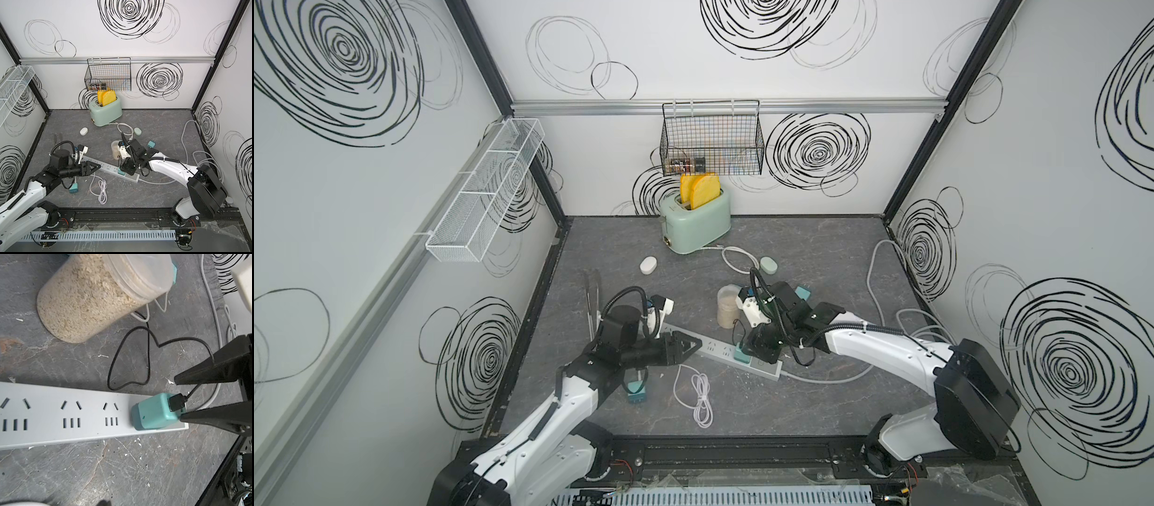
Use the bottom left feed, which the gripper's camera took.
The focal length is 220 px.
The camera is separated from the plugged-in teal charger at x=152, y=415 by twenty-two centimetres.
The distance from the plugged-in teal charger at x=152, y=415 to pixel x=218, y=436 is twenty-eight centimetres.
From the viewpoint of this photo, pixel x=19, y=347 is twenty-one centimetres away.
Comparing pixel x=139, y=333 with pixel x=101, y=398, the object at greater depth is pixel x=139, y=333.
From where the picture was taken, pixel x=119, y=266 is about fifteen centimetres away.
